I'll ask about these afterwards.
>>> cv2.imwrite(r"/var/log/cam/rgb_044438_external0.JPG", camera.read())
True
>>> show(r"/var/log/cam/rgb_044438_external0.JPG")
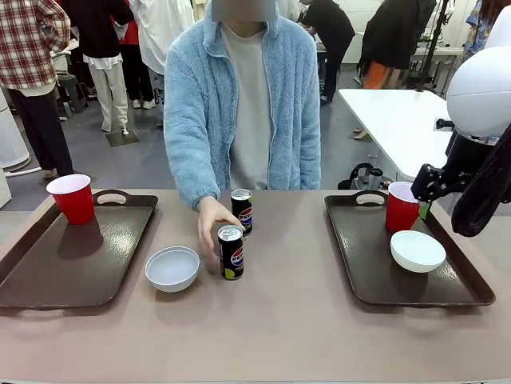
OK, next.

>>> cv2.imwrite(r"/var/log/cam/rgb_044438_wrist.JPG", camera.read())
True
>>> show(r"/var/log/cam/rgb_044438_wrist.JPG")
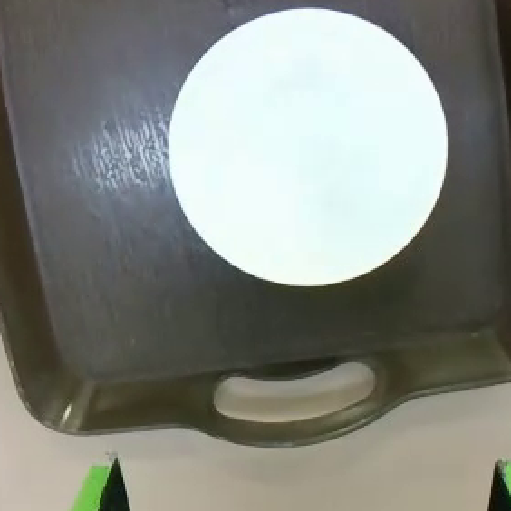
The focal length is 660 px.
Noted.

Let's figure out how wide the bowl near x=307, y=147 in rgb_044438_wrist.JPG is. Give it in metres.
0.11
